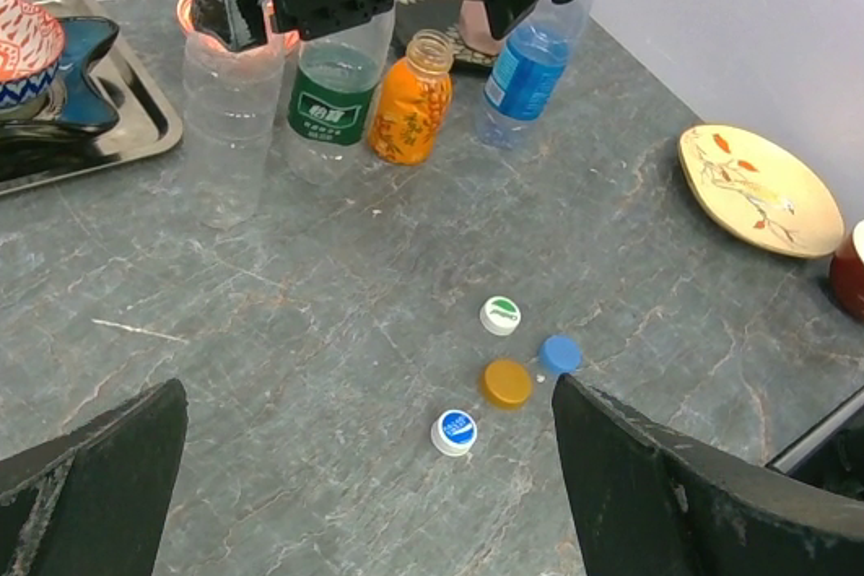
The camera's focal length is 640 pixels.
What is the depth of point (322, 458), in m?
0.431
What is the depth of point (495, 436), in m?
0.473
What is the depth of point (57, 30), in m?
0.509
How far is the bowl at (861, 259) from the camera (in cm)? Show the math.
True size ≈ 9.9 cm
Opposite edges: (859, 223), (859, 319)
Size in the image = 319 - 223 = 96 px
Depth = focal length × true size / size in the image = 640 × 9.9 / 96 = 66.0 cm
